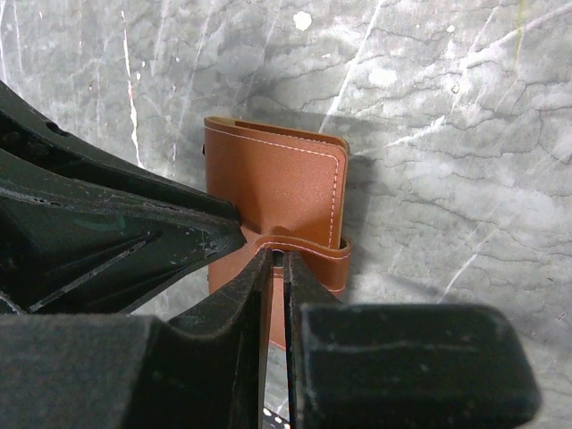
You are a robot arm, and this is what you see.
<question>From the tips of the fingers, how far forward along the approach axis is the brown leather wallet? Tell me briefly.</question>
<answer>The axial distance from the jaws to the brown leather wallet is 0.8 inches.</answer>
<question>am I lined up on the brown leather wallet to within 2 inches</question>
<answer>yep</answer>
